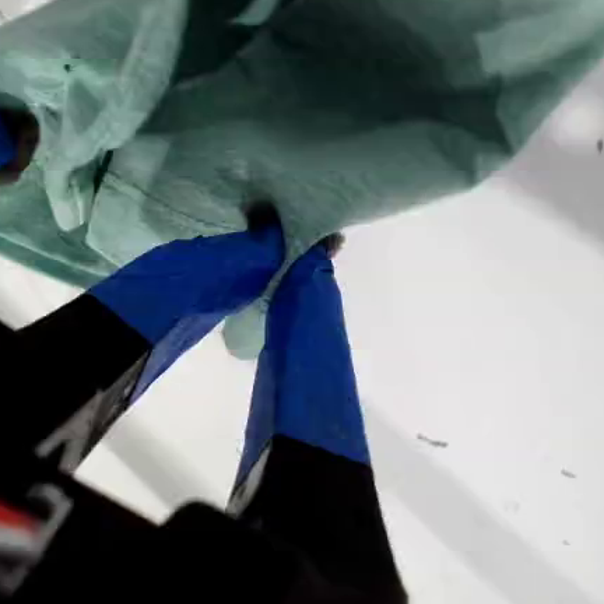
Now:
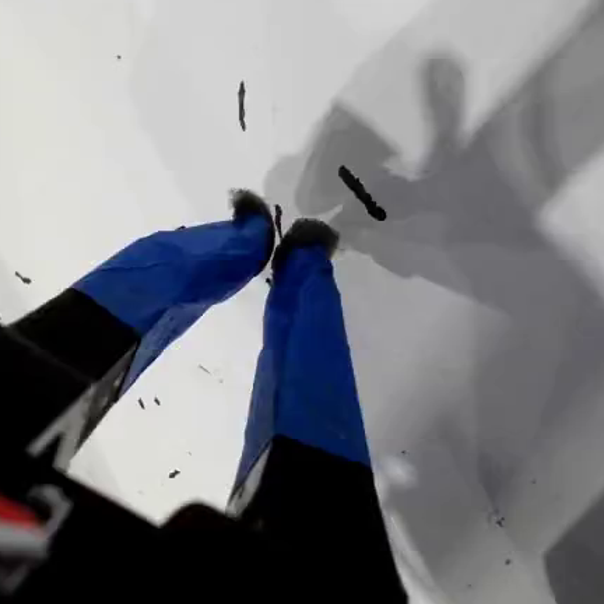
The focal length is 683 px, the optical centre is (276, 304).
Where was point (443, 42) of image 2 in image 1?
out of view
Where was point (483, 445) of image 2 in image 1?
out of view
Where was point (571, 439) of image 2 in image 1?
out of view
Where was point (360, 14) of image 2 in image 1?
out of view
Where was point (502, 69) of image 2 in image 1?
out of view
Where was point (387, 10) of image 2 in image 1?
out of view
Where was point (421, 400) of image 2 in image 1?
out of view
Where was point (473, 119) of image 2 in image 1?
out of view
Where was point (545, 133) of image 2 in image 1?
out of view
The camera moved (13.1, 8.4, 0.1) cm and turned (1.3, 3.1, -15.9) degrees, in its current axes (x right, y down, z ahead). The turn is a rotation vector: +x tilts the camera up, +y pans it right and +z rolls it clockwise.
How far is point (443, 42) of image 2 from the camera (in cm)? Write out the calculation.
Same point in image 1: out of view, so can't triangulate
Depth ≈ 13.1 cm
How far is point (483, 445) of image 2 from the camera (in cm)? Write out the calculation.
Same point in image 1: out of view, so can't triangulate
Depth ≈ 16.0 cm
